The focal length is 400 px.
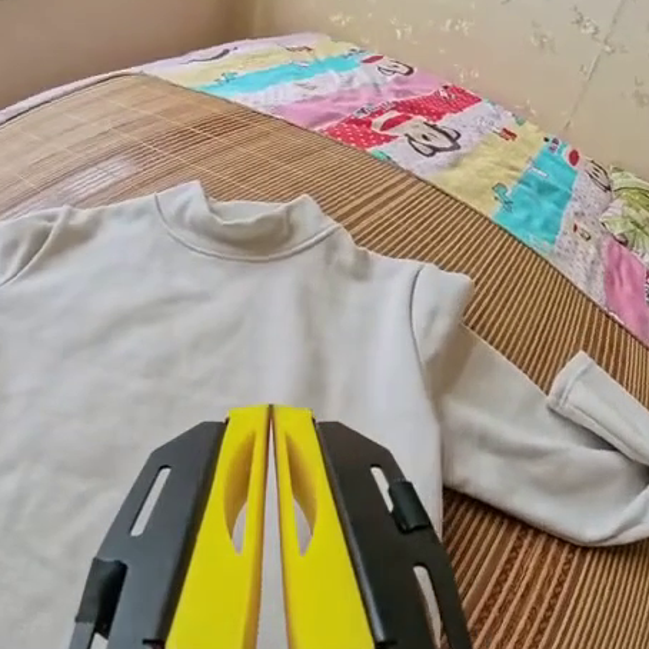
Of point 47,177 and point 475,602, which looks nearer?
point 475,602

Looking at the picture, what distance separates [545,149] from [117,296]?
1.23 meters

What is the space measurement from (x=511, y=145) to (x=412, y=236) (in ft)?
2.28

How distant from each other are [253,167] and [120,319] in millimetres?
375

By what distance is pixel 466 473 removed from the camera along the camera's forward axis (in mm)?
319

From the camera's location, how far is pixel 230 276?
1.308 feet

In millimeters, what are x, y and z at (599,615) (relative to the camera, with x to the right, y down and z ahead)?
(277, 248, 262)

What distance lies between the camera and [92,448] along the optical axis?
10.49 inches

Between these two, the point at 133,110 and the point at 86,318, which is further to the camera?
the point at 133,110

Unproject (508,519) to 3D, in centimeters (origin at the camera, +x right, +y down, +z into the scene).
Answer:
(17.5, 16.7, 31.8)

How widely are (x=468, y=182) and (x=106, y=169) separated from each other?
0.64 meters

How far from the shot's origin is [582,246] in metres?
0.74

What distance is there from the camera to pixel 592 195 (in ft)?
3.17

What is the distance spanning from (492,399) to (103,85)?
1.09 metres

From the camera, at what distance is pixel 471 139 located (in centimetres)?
94.2

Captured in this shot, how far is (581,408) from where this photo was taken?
1.180 ft

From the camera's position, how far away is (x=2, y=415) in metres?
0.27

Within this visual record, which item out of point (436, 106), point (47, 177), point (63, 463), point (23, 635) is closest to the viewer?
point (23, 635)

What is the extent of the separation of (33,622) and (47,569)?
1.64 inches

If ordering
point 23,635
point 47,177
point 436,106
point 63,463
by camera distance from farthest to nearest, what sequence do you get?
point 436,106, point 47,177, point 63,463, point 23,635

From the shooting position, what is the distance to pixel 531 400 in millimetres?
380

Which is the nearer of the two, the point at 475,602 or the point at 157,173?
the point at 475,602

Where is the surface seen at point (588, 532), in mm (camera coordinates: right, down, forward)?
(260, 177, 302)
